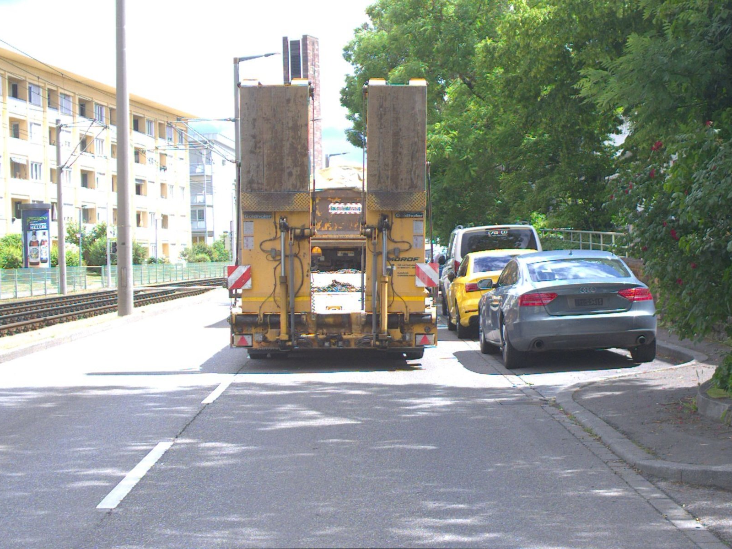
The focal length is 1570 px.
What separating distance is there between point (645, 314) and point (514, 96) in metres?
19.7

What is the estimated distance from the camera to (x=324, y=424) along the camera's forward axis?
44.0 feet

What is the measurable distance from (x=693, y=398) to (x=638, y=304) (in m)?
4.17

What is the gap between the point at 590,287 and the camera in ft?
59.7

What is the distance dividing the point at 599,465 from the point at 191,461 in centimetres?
288

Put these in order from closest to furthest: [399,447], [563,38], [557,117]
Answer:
[399,447]
[563,38]
[557,117]

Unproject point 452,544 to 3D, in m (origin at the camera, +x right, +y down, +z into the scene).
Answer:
(0.45, 1.38, 8.07)

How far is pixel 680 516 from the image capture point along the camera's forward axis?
349 inches

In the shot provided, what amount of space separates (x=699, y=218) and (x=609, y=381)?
5033 millimetres

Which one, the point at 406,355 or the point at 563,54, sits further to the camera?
the point at 563,54

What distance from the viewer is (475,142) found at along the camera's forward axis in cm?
3955

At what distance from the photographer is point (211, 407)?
14.8 meters

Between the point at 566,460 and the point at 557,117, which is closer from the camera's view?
the point at 566,460

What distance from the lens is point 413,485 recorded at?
10.1m

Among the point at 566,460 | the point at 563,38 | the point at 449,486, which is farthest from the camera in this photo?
the point at 563,38

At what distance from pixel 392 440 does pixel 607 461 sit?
1.90m

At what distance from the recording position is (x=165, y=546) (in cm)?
793

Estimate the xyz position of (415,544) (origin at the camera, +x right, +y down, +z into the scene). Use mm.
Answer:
(255, 1392, 8133)

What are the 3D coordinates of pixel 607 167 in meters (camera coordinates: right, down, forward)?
(6.04, -2.65, 39.24)

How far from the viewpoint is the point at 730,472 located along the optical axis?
9.69 meters

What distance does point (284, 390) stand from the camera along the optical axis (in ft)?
54.2

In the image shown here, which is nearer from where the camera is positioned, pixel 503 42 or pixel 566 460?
pixel 566 460

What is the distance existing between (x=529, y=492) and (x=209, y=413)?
530cm
